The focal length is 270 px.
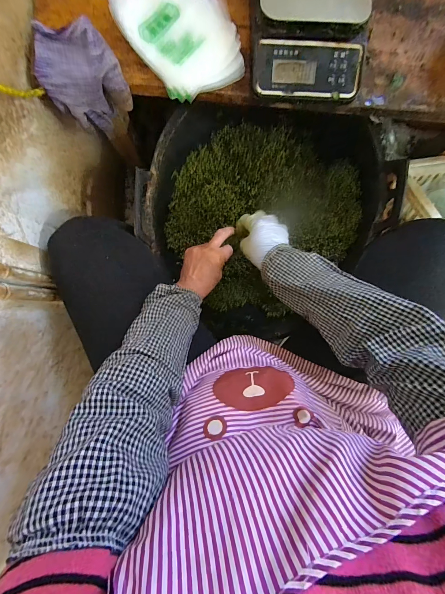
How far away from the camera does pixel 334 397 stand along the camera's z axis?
37.7cm

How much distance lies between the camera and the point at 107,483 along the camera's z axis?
0.192 m

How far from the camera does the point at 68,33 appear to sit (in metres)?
0.353

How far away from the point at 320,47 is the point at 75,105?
0.352 meters

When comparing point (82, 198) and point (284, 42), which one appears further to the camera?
point (82, 198)

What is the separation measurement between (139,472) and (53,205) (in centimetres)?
43.6

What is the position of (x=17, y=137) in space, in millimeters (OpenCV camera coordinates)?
(-279, -217, 362)

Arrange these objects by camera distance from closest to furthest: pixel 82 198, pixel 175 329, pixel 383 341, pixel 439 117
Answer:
pixel 383 341
pixel 175 329
pixel 439 117
pixel 82 198

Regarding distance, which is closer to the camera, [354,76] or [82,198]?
[354,76]

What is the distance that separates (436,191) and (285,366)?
1.692ft

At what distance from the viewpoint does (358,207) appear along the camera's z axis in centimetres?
54.5

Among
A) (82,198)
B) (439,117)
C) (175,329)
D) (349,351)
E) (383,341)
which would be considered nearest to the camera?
(383,341)

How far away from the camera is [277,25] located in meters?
0.339

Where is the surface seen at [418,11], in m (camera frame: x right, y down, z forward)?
(0.295, -0.429, 0.402)

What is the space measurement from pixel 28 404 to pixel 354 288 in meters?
0.486

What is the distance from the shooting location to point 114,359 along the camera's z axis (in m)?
0.294

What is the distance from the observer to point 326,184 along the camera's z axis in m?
0.559

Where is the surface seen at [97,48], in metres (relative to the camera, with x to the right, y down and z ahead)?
(-0.168, -0.332, 0.357)

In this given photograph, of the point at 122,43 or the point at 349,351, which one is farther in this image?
the point at 122,43

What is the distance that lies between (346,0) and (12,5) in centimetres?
42.8

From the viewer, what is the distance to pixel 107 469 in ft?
0.663

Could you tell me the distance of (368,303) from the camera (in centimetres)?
30.3

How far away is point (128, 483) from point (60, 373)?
1.186ft
